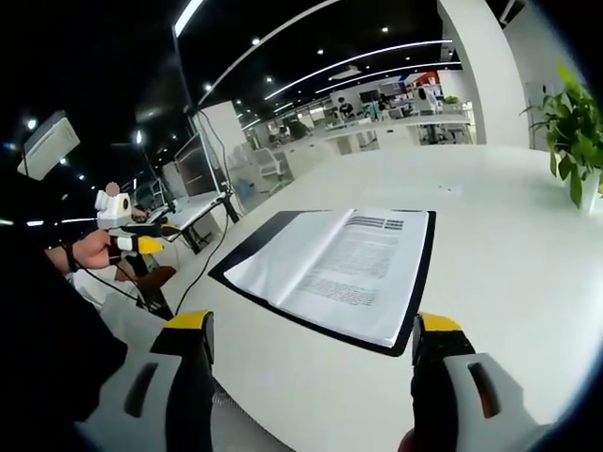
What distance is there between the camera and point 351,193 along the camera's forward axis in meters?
0.603

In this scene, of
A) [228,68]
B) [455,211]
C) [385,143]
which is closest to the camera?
[455,211]

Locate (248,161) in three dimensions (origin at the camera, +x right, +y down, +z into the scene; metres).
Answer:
(-1.190, -1.357, 3.632)

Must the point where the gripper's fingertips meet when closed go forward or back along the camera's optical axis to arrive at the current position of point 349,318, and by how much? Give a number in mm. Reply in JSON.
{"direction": "forward", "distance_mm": 110}

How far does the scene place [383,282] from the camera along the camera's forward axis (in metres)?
0.267

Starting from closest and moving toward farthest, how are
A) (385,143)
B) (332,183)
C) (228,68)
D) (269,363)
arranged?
(269,363), (332,183), (385,143), (228,68)

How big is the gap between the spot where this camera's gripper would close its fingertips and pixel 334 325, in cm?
12.9

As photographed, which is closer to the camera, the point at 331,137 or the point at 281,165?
the point at 331,137

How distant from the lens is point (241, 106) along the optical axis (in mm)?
4177

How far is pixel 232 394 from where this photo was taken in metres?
0.184

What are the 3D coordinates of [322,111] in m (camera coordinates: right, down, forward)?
(0.384, -3.292, 4.811)

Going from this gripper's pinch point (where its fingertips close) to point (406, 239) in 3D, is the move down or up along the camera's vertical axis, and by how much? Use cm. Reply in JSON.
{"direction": "up", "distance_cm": 4.5}

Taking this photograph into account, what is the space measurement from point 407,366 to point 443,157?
0.785m

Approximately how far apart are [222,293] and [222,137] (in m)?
4.606

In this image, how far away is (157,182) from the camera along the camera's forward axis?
1218 millimetres

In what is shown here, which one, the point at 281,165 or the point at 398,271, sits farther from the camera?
the point at 281,165

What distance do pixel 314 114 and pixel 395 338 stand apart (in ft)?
18.557

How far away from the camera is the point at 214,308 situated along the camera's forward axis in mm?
352

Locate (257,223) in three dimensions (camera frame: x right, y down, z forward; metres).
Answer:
(-0.174, -0.023, 0.663)

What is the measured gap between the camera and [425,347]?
64 mm

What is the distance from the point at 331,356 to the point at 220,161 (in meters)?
4.562

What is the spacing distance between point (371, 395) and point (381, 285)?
15.4 cm

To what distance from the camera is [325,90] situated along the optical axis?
4.774 meters

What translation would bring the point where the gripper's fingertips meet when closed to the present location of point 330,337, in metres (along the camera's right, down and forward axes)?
(0.024, 0.078, 0.106)

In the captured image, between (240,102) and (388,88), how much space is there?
376.9 centimetres

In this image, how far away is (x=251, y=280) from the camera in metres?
0.382

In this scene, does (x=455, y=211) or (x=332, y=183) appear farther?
(x=332, y=183)
